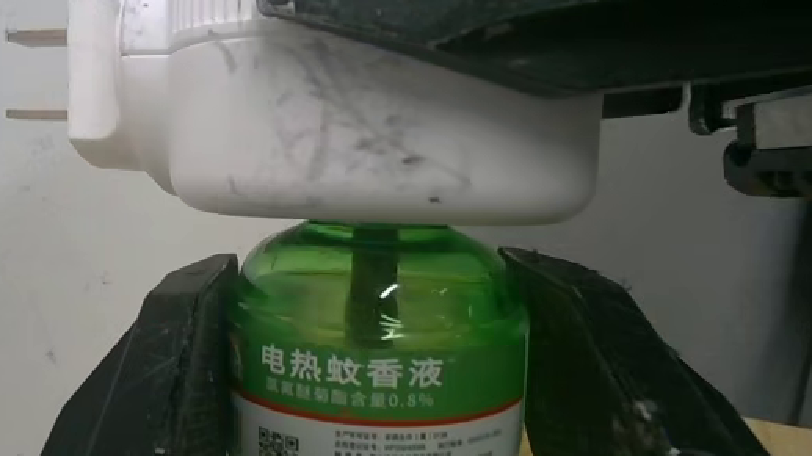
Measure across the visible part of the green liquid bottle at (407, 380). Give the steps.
Real size ~ 3.6 cm
Opposite edges: (229, 376), (525, 383)
Size in the image = sqrt((525 - 229)**2 + (383 - 376)**2) = 296 px
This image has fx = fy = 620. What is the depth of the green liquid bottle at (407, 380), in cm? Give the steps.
Distance = focal length * real size / size in the image = 620 * 3.6 / 296 = 7.5 cm
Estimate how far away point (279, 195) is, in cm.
6.7
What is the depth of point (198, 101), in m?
0.070
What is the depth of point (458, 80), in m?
0.062
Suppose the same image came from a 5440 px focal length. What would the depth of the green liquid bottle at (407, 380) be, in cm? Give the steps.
Distance = focal length * real size / size in the image = 5440 * 3.6 / 296 = 66.2 cm
